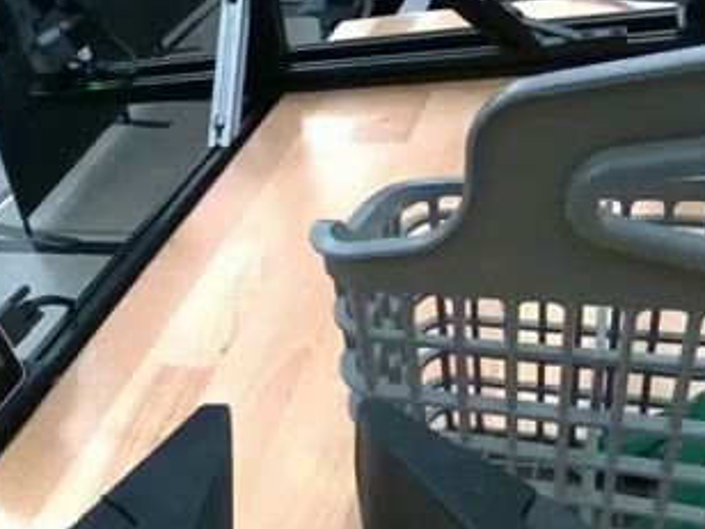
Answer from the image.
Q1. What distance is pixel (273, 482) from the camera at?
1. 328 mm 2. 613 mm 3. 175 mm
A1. 1.

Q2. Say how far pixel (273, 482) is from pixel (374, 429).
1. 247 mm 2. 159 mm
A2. 1.

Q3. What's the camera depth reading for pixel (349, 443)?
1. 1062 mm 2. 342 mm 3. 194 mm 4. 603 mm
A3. 2.

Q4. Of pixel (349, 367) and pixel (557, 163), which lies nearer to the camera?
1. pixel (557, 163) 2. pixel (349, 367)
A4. 1.

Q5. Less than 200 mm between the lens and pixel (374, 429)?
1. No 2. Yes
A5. 2.

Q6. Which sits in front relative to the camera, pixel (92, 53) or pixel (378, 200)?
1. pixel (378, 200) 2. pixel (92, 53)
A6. 1.

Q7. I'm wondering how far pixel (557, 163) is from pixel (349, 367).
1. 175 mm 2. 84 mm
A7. 2.

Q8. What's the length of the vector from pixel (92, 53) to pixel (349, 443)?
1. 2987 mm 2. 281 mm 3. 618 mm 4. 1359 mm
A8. 3.

